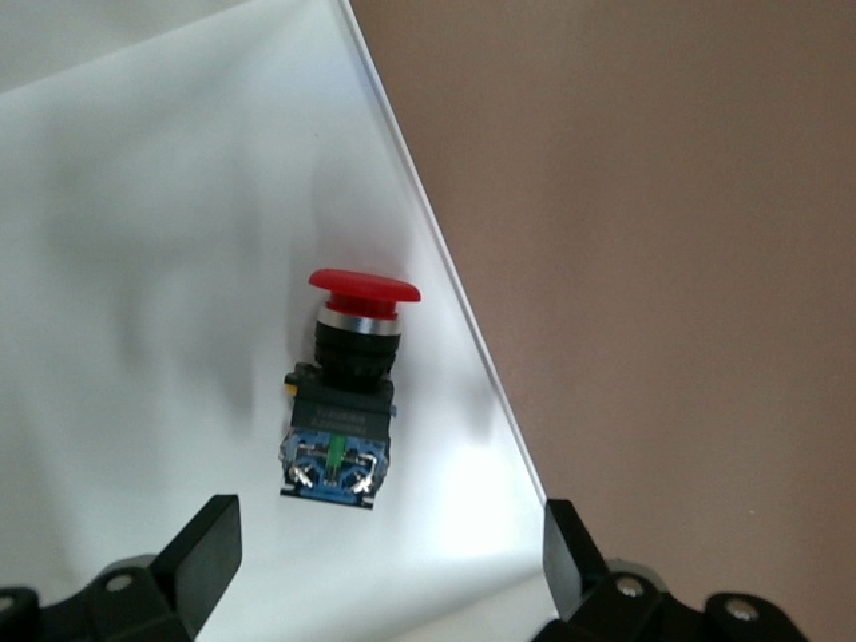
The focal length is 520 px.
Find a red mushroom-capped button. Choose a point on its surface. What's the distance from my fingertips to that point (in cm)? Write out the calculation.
Where the fingertips would meet: pixel (397, 511), depth ≈ 16.4 cm
Red mushroom-capped button: pixel (357, 293), depth ≈ 16.7 cm
Ahead = object depth − fingertip depth = 16.7 − 16.4 = 0.3 cm
Right of the fingertips ≈ -1.3 cm
Down from the fingertips ≈ -6.9 cm
Straight-line distance = √(ahead² + right² + down²) = √(0.3² + (-1.3)² + (-6.9)²) = 7.0 cm
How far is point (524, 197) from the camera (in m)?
0.212
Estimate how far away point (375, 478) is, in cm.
17.4
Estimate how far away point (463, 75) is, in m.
0.210
